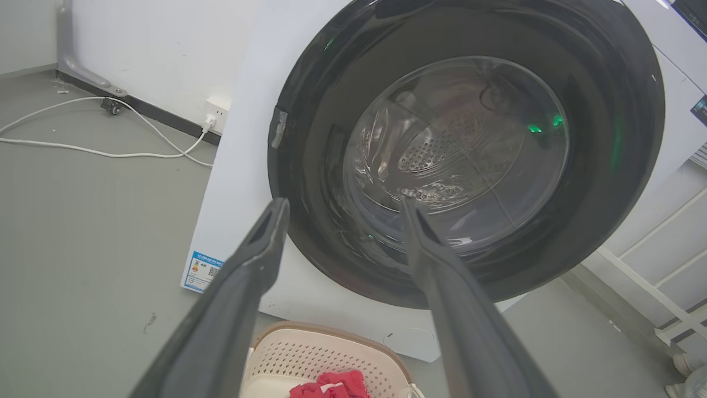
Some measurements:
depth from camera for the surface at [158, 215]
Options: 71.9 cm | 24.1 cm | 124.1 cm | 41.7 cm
71.9 cm
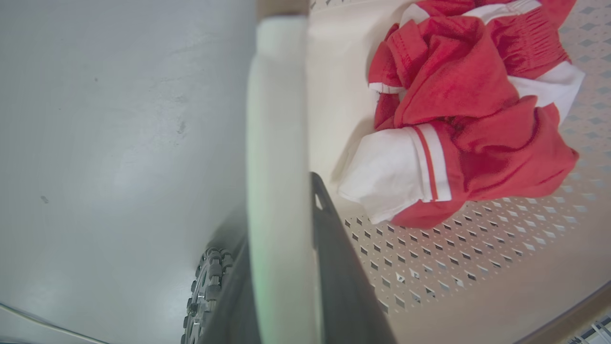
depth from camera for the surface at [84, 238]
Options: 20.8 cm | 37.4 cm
37.4 cm
